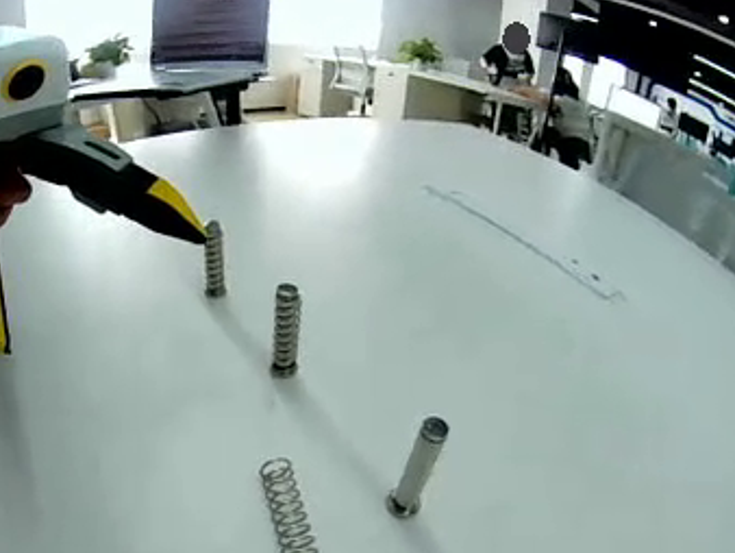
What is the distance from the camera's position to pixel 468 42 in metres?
4.997

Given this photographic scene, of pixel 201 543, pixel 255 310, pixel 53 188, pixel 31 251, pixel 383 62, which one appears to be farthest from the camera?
pixel 383 62

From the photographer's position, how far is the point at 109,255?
1.240ft

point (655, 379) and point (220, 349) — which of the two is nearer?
point (220, 349)

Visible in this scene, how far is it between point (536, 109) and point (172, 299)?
4301mm

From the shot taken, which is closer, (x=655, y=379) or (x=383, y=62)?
(x=655, y=379)

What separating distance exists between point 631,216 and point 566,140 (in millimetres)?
3507

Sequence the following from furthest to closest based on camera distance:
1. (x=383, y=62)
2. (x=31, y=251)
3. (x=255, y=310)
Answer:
(x=383, y=62), (x=31, y=251), (x=255, y=310)

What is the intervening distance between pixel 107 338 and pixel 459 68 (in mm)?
4993

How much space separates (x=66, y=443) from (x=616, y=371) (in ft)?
1.331

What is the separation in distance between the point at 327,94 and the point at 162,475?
15.636ft

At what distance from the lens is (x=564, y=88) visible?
3.709 metres

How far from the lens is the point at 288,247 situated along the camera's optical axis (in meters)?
0.423

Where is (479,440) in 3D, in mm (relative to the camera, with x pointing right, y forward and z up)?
(68, 253, -91)

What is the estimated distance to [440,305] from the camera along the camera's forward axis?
1.225 ft

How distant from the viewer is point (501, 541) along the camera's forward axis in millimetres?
197

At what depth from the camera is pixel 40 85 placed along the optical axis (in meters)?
0.191

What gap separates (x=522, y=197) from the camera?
71.3 centimetres

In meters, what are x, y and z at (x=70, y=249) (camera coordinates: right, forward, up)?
(-0.282, 0.385, 0.042)

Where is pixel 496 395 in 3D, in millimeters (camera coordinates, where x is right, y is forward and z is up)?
(88, 292, -73)

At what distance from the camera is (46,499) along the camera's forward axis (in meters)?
0.165

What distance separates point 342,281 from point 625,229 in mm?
601

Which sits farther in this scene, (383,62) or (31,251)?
(383,62)
